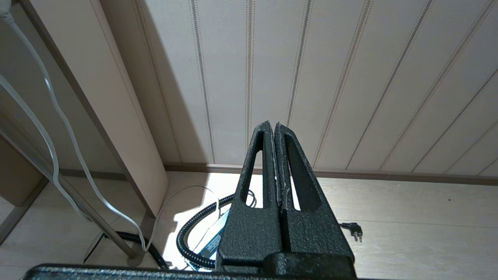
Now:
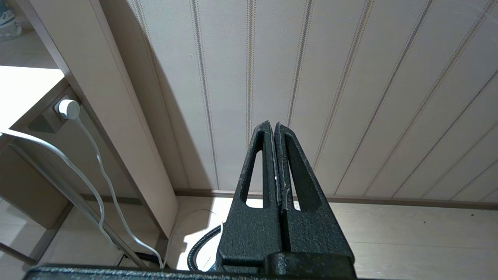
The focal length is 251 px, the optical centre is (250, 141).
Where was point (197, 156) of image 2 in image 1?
[188, 119]
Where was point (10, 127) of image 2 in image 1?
out of view
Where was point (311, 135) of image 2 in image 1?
[323, 89]
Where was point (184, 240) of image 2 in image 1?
[174, 219]
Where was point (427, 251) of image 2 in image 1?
[455, 231]
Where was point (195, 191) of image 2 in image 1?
[187, 165]
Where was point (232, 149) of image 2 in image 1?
[230, 109]
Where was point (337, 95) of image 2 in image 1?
[358, 29]
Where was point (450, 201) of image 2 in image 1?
[478, 177]
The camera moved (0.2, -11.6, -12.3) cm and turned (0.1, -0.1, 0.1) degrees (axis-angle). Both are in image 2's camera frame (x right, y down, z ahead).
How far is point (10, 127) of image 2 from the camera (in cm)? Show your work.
In image 1: out of view, so can't triangulate
Depth by eye ≈ 32.8 cm
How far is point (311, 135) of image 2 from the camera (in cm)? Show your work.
In image 1: (323, 89)
Lens distortion: small
Corrected for the turn = (323, 89) rotated by (-0.1, 0.1, -0.1) degrees = (323, 89)
Parallax in y = 89 - 135 = -46 px
Pixels from centre = 89 - 141 = -52 px
Depth = (focal length × move down - pixels from centre × move ahead) / parallax = (251 × (-11.6) - (-52) × (-12.3)) / (-46) = (-2911.6 - 639.6) / (-46) = -3551.2 / (-46) = 77.2 cm
